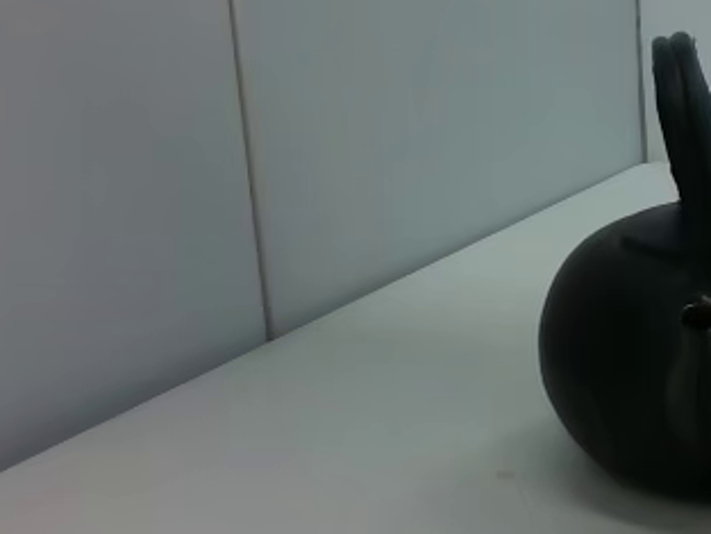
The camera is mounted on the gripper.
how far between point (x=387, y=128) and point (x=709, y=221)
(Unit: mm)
323 mm
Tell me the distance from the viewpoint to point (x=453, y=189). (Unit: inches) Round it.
31 in
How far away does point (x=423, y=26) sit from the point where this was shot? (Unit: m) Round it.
0.76 m
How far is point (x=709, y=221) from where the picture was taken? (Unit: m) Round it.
0.44 m
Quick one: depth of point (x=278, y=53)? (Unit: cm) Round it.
67 cm
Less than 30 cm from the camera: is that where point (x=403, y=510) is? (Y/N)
N
